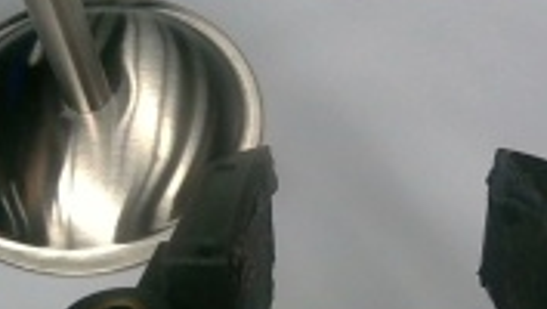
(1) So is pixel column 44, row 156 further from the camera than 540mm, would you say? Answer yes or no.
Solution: no
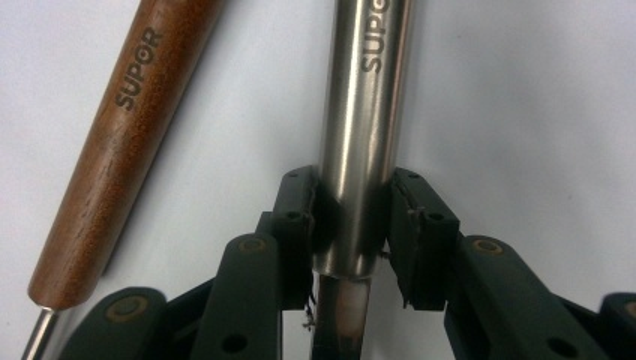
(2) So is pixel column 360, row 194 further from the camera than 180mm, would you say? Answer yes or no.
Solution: no
